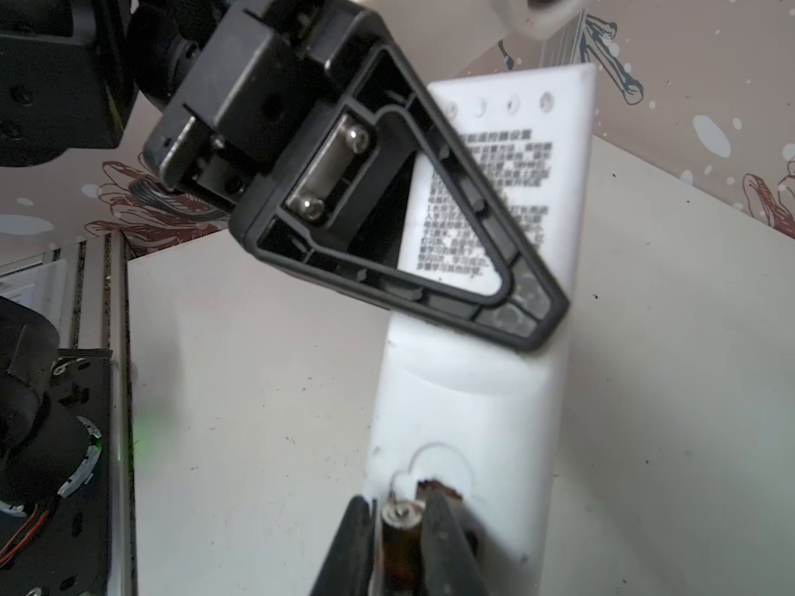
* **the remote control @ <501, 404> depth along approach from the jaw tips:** 0.012 meters
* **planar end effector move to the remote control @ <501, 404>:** Right by 0.026 meters, up by 0.020 meters
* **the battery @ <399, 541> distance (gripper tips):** 0.014 meters
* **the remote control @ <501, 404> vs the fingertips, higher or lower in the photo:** Higher
